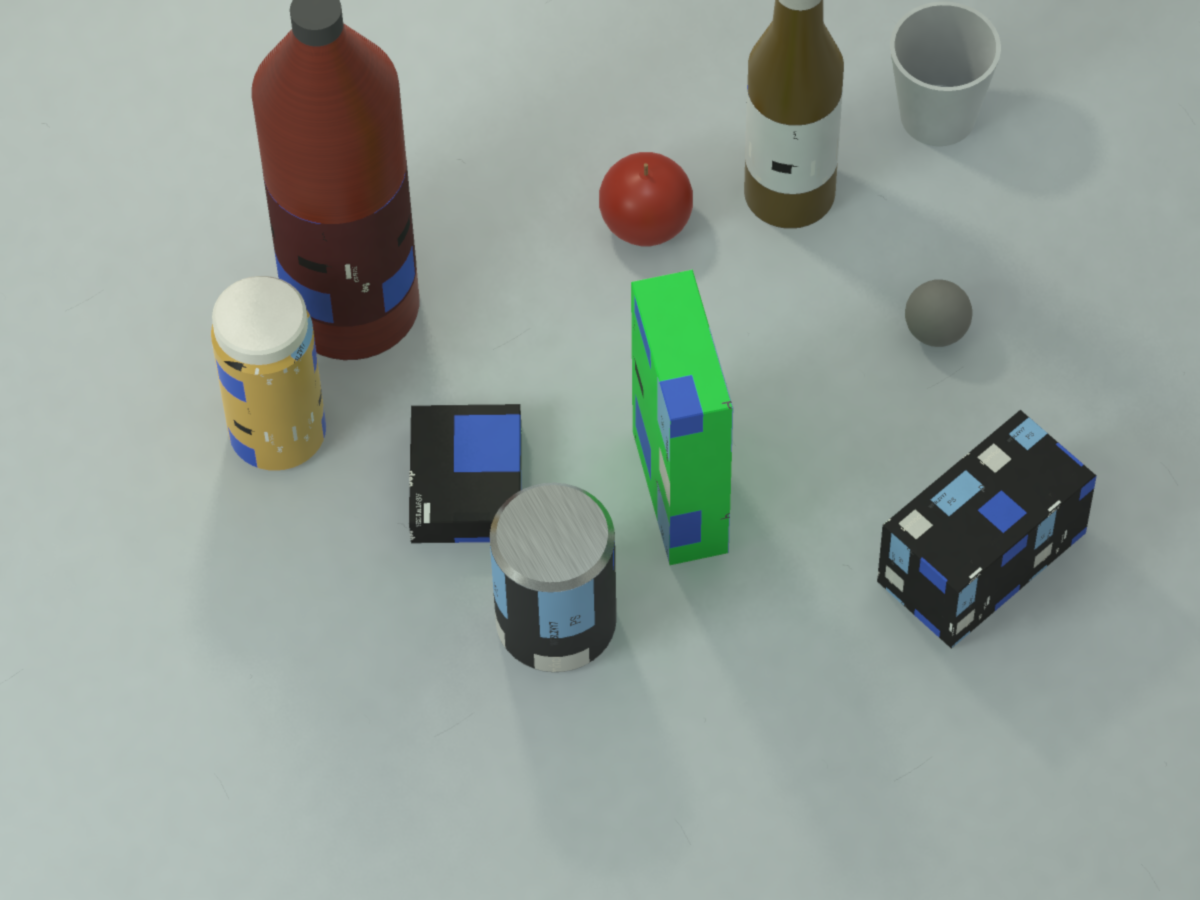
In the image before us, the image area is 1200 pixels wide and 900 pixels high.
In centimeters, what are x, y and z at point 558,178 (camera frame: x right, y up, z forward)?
(-2.7, 17.8, 261.3)

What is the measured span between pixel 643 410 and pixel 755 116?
0.212 meters

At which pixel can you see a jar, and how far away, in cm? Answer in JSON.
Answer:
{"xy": [268, 373], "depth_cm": 239.7}

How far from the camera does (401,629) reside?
2.442 meters

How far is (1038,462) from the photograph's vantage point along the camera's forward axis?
2414 millimetres

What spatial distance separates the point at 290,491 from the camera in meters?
2.494

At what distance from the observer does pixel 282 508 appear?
248.7cm

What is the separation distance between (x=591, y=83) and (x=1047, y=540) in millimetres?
467

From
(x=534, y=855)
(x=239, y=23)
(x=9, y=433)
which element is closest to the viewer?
(x=534, y=855)

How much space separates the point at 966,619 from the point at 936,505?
73mm

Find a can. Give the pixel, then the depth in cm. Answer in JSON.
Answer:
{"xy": [554, 576], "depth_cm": 233.4}

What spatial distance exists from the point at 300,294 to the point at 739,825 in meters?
0.414

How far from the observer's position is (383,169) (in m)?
2.386

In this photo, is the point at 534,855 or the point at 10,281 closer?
the point at 534,855

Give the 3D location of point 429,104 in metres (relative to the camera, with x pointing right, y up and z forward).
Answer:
(-0.113, 0.229, 2.645)

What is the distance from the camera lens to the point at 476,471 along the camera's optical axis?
2.468 meters

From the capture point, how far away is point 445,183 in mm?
2612

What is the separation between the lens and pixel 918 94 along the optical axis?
2566mm

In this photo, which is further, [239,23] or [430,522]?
[239,23]
